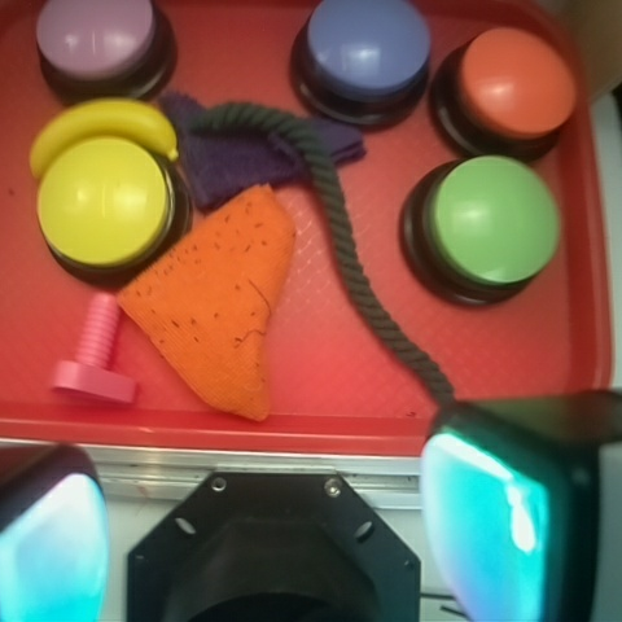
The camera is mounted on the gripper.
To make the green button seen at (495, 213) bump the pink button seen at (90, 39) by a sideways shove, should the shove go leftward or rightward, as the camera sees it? leftward
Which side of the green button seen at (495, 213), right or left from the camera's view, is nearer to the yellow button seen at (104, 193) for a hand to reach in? left
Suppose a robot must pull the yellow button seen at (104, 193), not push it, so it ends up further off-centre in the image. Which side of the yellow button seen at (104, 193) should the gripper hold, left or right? left
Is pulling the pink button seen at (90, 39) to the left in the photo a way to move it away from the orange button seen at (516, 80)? yes
